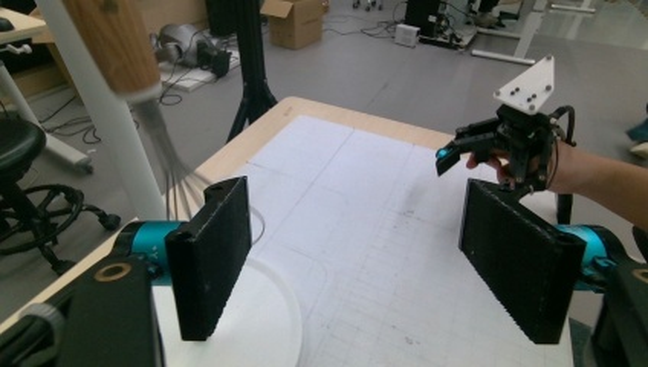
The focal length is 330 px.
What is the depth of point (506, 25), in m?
3.531
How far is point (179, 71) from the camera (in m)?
2.320
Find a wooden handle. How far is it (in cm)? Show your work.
Position in the image: (106, 19)
Edge pixels: (91, 54), (144, 27)
Apparent size = sqrt((144 - 91)**2 + (54 - 27)**2) = 59 px
Real size ~ 2.1 cm
Distance = focal length * real size / apparent size = 330 * 2.1 / 59 = 11.7 cm
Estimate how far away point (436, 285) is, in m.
0.414
